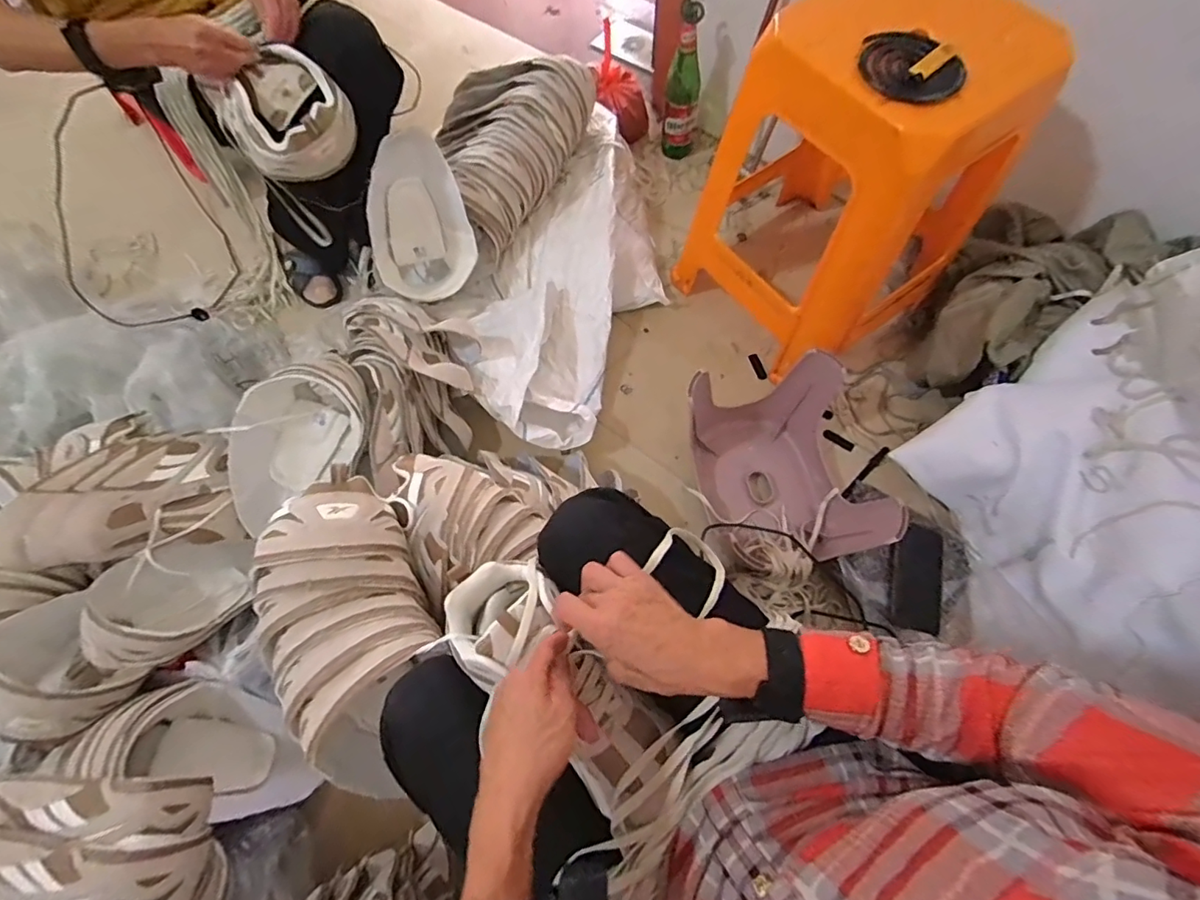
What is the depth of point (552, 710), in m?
0.41
